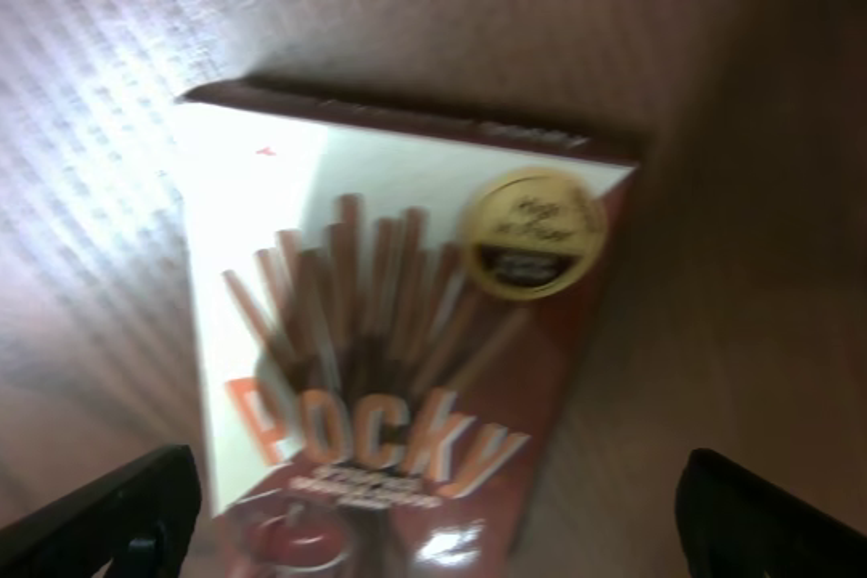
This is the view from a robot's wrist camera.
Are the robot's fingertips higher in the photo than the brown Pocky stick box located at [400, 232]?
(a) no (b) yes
(a)
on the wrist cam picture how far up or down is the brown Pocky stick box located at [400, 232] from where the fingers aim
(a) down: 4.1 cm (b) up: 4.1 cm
(b)
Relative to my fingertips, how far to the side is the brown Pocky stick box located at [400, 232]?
Left: 0.5 cm
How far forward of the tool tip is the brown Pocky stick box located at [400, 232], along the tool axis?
1.6 cm
